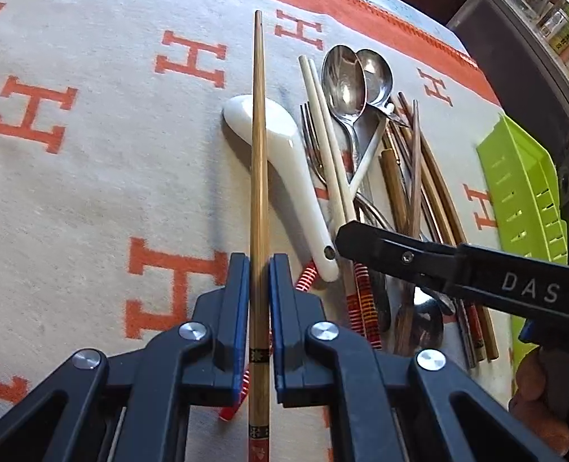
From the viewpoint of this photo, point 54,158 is 5.4 in away.
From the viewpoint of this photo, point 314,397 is 2.8 in away.
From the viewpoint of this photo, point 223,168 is 7.0 in away.
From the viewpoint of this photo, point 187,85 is 7.4 in away.
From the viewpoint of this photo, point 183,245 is 6.1 in away.
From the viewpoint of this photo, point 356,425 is 2.1 in away.
